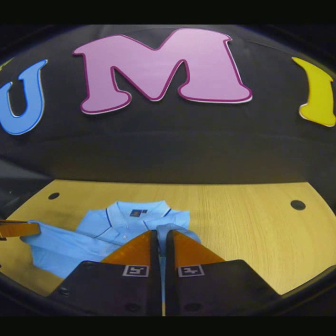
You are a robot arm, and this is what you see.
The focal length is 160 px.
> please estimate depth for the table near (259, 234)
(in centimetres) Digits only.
29.0
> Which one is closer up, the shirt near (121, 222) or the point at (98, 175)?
shirt near (121, 222)
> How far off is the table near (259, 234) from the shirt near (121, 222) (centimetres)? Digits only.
36.1
